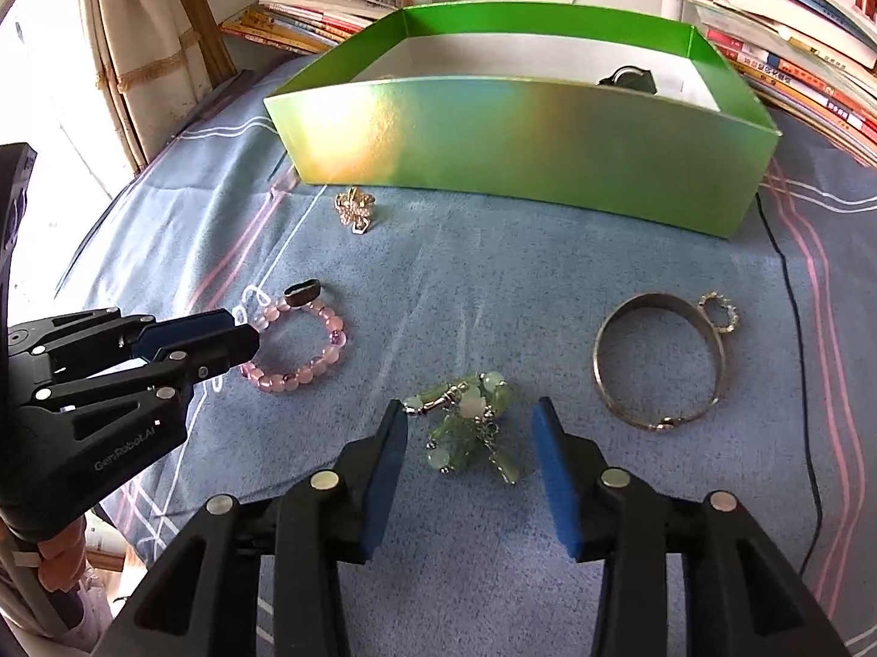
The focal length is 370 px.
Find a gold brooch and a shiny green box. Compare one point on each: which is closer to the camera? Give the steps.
Gold brooch: pixel (354, 207), depth ≈ 19.1 cm
Shiny green box: pixel (435, 125), depth ≈ 16.7 cm
Depths: 16.7 < 19.1
Closer to the camera: shiny green box
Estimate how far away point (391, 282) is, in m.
0.177
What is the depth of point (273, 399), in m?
0.151
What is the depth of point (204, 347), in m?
0.124
